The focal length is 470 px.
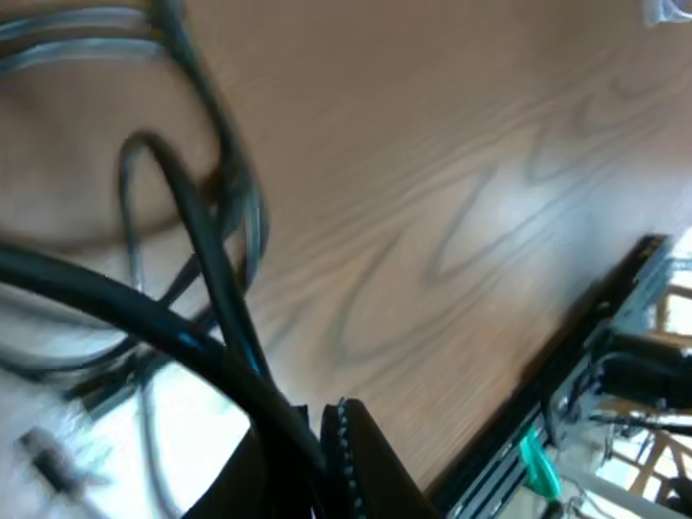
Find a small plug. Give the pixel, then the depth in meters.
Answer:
(46,460), 0.193 meters

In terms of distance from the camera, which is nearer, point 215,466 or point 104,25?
point 104,25

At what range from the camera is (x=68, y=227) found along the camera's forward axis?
189mm

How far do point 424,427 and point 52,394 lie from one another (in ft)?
0.84

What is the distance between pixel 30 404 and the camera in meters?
0.19

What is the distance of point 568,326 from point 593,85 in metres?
0.23

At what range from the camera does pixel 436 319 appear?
34.8 centimetres

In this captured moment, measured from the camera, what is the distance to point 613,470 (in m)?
2.76

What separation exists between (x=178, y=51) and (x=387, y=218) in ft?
0.52

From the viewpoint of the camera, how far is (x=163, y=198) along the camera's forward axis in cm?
21.3

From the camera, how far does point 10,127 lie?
0.17m

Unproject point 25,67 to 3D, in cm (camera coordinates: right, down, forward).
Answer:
(-12.4, -7.5, 17.2)

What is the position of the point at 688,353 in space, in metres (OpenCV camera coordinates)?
(0.287, 0.079, 0.409)

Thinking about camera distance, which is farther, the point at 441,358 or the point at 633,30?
the point at 633,30

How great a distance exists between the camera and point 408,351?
33.4 cm

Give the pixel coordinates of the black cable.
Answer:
(69, 281)

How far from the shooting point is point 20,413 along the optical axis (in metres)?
0.18

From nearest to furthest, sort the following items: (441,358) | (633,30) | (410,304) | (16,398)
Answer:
(16,398), (410,304), (441,358), (633,30)

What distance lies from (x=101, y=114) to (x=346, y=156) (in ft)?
0.45
